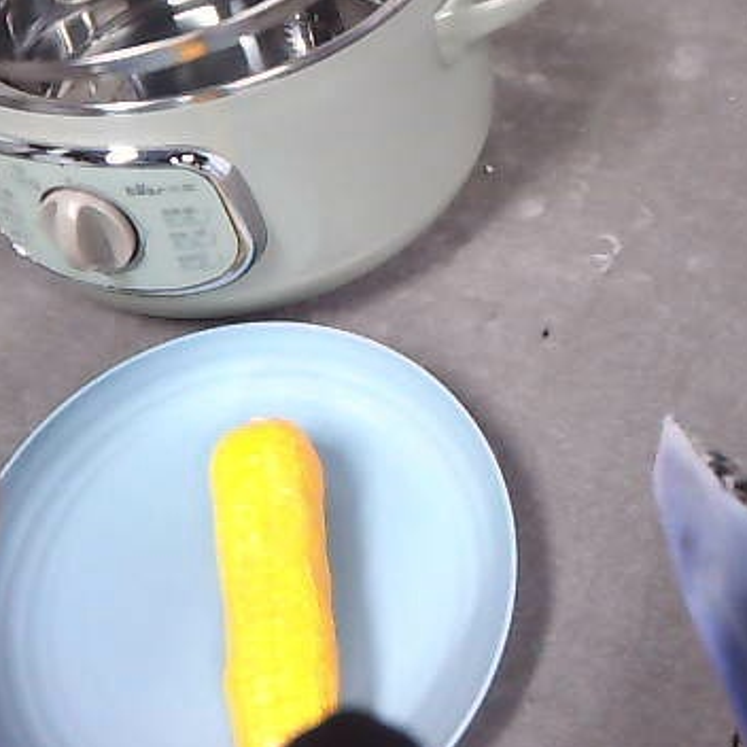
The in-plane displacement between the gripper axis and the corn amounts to 2 cm to the left and 15 cm down.
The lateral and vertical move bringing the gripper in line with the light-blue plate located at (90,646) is 9 cm to the left and 17 cm down.
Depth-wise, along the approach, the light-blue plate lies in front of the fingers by 16 cm.
